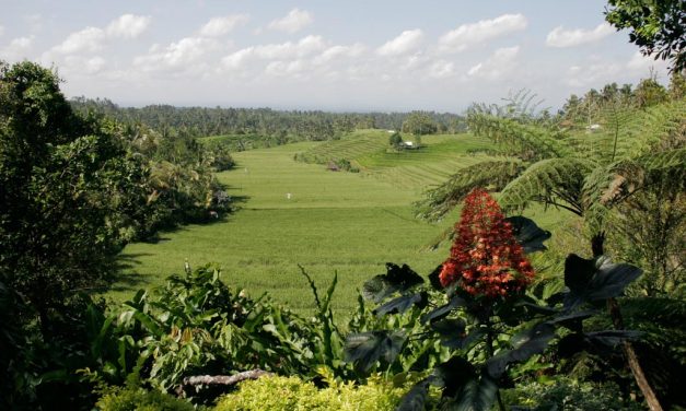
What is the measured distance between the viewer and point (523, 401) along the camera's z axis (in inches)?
113

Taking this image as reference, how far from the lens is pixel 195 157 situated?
54281mm

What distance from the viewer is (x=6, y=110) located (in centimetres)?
873

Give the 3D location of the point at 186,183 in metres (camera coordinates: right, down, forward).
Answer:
(-13.27, -1.90, 42.69)

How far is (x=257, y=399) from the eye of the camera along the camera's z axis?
288 centimetres

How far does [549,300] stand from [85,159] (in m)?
7.70

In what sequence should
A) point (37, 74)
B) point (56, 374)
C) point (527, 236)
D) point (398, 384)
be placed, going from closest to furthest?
point (527, 236), point (398, 384), point (56, 374), point (37, 74)

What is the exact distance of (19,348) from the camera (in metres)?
2.96

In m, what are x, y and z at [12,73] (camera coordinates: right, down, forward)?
(-6.11, -2.44, 9.30)

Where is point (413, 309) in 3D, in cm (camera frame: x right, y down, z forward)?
(57, 85, 411)

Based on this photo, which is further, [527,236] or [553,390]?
[553,390]

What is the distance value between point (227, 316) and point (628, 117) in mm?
3948

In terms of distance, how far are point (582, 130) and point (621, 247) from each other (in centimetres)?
421

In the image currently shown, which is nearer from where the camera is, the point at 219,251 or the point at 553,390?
the point at 553,390

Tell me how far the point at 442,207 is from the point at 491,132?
0.84 metres

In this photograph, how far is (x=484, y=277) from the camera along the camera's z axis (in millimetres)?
1798

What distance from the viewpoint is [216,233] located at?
1473 inches

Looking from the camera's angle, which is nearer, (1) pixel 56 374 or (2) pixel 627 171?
(1) pixel 56 374

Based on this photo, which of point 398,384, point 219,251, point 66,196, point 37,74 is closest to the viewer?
point 398,384

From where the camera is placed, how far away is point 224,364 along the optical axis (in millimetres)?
3893

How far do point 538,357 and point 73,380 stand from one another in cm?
355

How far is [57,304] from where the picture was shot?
7223mm

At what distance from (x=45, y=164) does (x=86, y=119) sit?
11.4 feet
